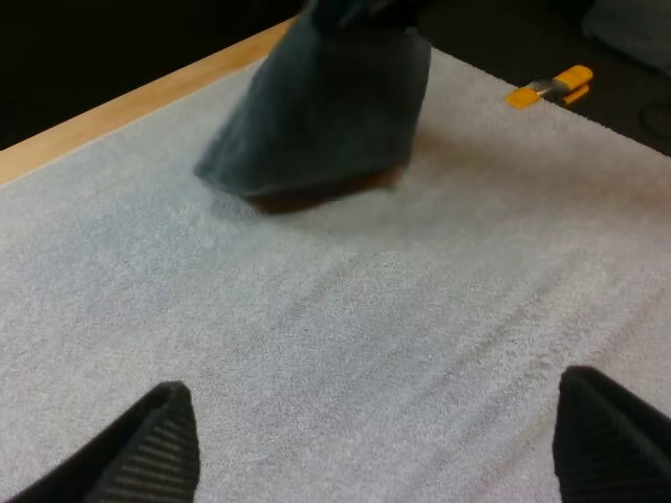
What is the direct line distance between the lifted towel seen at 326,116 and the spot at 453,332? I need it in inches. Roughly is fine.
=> 8
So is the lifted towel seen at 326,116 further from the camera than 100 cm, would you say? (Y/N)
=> N
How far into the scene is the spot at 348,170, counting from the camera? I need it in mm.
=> 569
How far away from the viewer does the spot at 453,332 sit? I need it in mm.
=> 490
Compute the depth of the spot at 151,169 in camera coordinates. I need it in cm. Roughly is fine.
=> 61
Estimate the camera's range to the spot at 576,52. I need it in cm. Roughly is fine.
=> 109
